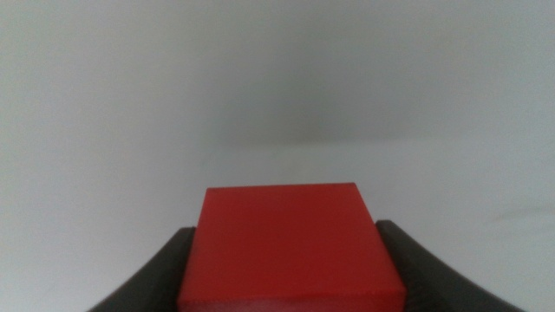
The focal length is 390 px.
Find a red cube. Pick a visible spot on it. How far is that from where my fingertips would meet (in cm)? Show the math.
Where the fingertips would meet: at (290, 258), depth ≈ 11.9 cm
Red cube: at (290, 255), depth ≈ 10.1 cm
Ahead = object depth − fingertip depth = 10.1 − 11.9 = -1.8 cm
Right of the fingertips ≈ -0.1 cm
Down from the fingertips ≈ -0.6 cm
Distance = √(ahead² + right² + down²) = √((-1.8)² + (-0.1)² + (-0.6)²) = 1.9 cm
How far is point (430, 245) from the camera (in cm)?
19.8
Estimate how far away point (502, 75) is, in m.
0.177
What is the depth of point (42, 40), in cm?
15.4
